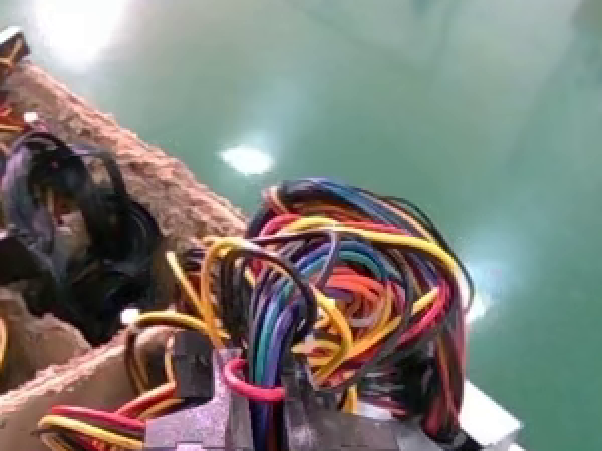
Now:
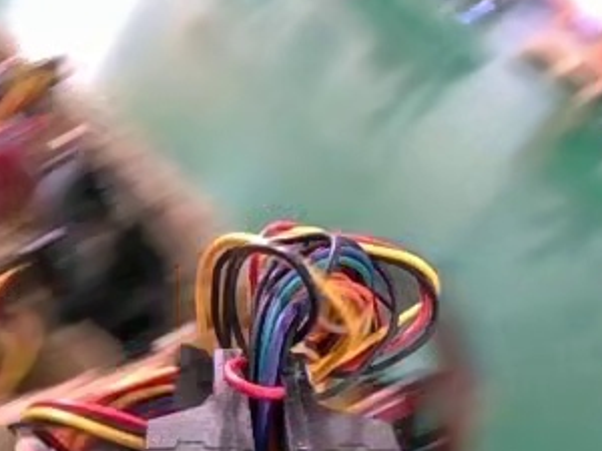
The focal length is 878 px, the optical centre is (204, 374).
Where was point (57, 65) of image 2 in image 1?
[18, 40]
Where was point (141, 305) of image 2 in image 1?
[124, 278]
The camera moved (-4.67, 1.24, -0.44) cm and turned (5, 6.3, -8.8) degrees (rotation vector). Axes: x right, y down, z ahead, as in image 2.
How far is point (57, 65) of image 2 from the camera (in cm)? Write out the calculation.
In image 1: (18, 40)
Lens distortion: small
With the camera's turn undone = (18, 40) rotated by (-5, -6.3, 8.8) degrees = (-30, 86)
Shift in x = -30 − 57 = -87 px
Pixels from centre = -30 − 204 = -234 px
Depth = (focal length × move right − pixels from centre × move ahead) ÷ shift = (878 × (-4.67) − (-234) × (-0.44)) ÷ (-87) = (-4100.26 − 102.96) ÷ (-87) = -4203.22 ÷ (-87) = 48.3 cm
